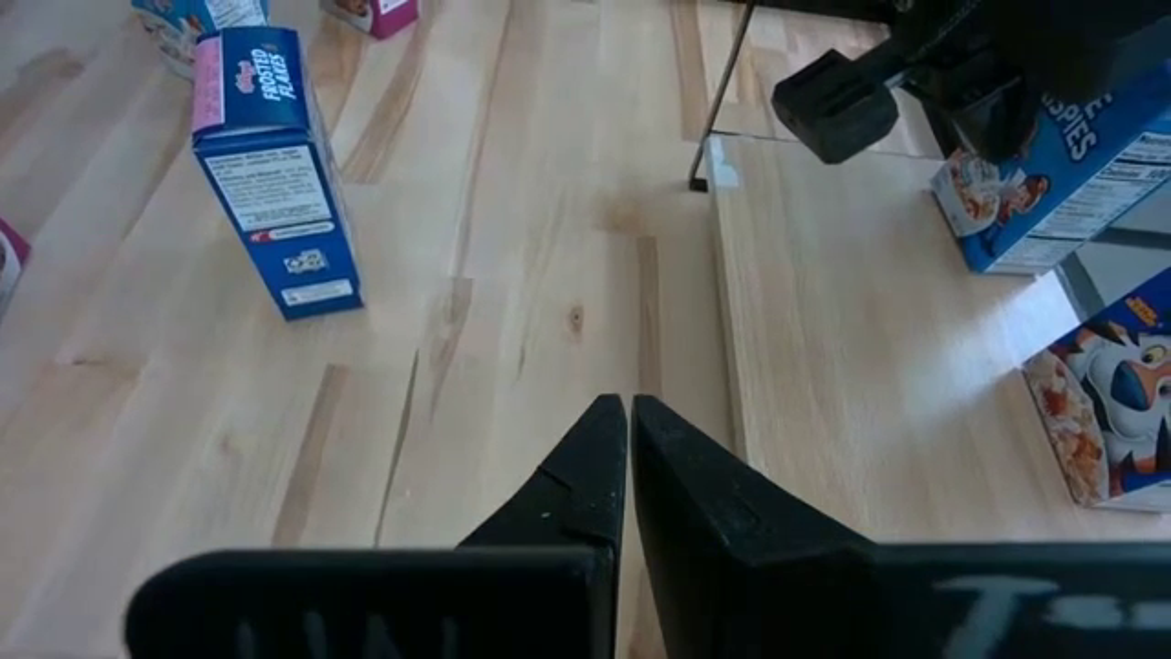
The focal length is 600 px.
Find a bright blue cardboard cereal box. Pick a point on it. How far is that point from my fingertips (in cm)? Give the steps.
Where the fingertips would meet: pixel (638, 428), depth ≈ 10.9 cm
Bright blue cardboard cereal box: pixel (1100, 374), depth ≈ 25.2 cm
Forward = object depth - fingertip depth = 25.2 - 10.9 = 14.3 cm
Right of the fingertips ≈ 21.2 cm
Down from the fingertips ≈ 0.2 cm
Total distance = √(forward² + right² + down²) = √(14.3² + 21.2² + 0.2²) = 25.6 cm
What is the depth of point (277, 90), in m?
0.233
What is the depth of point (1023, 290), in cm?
32.4
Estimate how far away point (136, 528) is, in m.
0.253
